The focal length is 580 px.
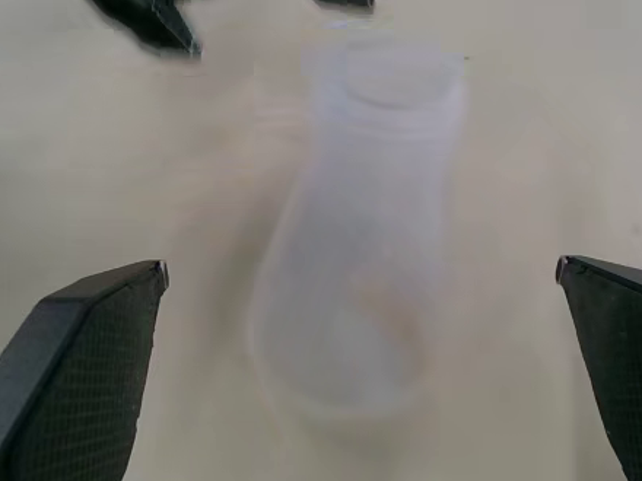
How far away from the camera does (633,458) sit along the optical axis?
0.075m

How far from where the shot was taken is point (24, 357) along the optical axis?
0.212ft

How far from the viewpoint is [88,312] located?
0.235 feet

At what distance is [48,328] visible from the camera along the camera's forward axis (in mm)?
69

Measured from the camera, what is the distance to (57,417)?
63 millimetres

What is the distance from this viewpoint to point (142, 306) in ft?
0.302

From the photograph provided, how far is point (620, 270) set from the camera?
3.43 inches

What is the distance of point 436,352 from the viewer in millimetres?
249

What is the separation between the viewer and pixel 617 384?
0.080m
